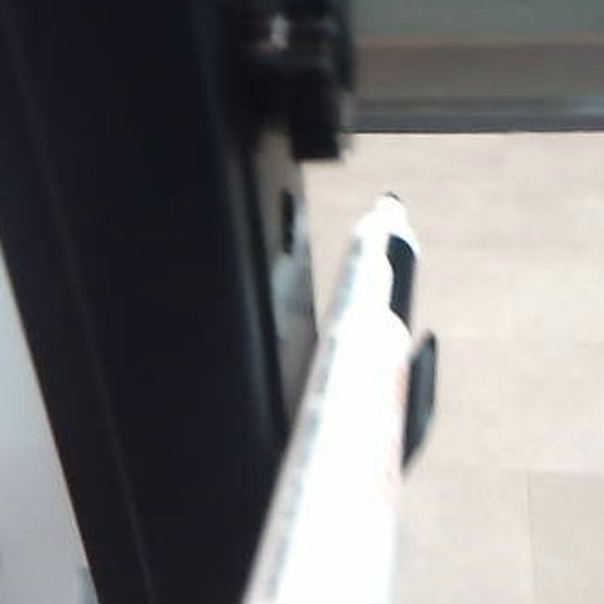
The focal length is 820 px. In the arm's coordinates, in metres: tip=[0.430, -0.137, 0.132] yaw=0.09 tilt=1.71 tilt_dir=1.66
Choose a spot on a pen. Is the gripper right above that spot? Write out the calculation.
Pen: at (344, 433)
Where the gripper would land: (304, 514)
Offset right in the image ≈ 0.004 m
Offset up in the image ≈ 0.012 m
Image right, in the arm's axes = (cos(yaw), sin(yaw)) = (cos(0.09), sin(0.09)) = (0.996, 0.090)
Image up, in the arm's axes = (-sin(yaw), cos(yaw)) = (-0.090, 0.996)
Move = offset right * image right + offset up * image up = 0.004 * (0.996, 0.090) + 0.012 * (-0.090, 0.996) = (0.003, 0.012) m
Goal = tip + move = (0.430, -0.137) + (0.003, 0.012) = (0.433, -0.125) m
Distance to move = sqrt(0.003^2 + 0.012^2) = 0.012 m
Lined up (within 0.02 m)? 0.012 < 0.02, so yes
